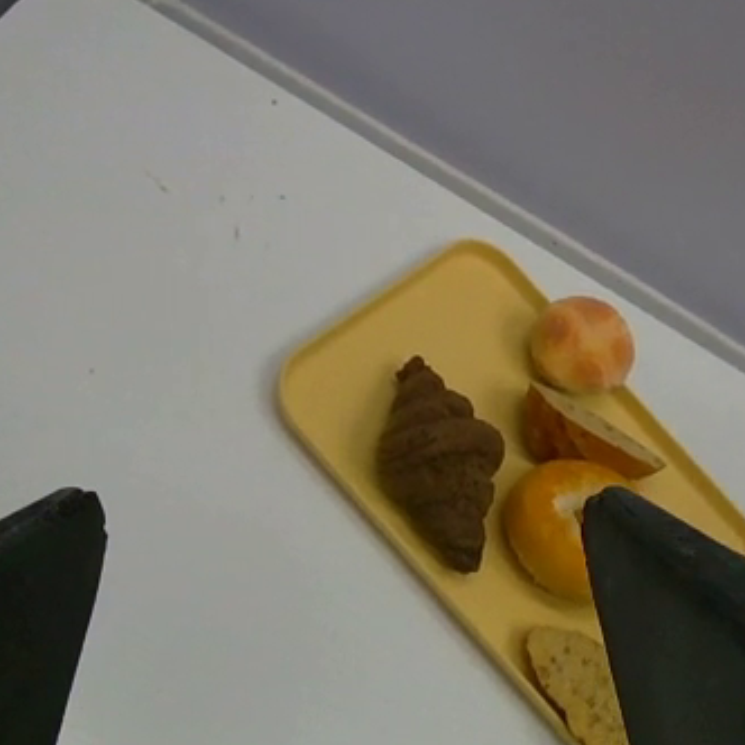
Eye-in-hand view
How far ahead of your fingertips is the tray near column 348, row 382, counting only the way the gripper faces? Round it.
0.24 m
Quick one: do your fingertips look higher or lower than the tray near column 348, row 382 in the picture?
lower
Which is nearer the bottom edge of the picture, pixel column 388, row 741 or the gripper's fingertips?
pixel column 388, row 741
